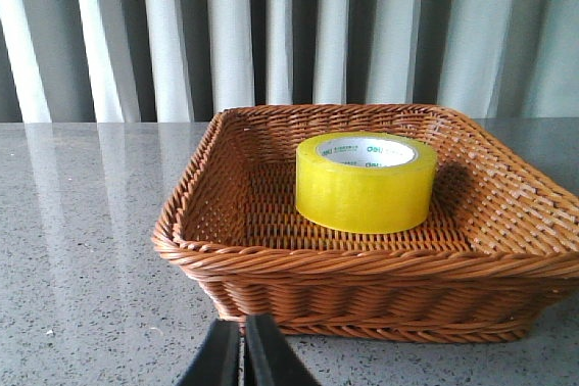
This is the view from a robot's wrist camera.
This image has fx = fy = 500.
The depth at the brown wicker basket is 10.5 inches.
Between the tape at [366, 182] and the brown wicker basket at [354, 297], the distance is 5.2 inches.
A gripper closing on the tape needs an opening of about 4.3 inches.
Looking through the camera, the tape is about 14.8 inches away.
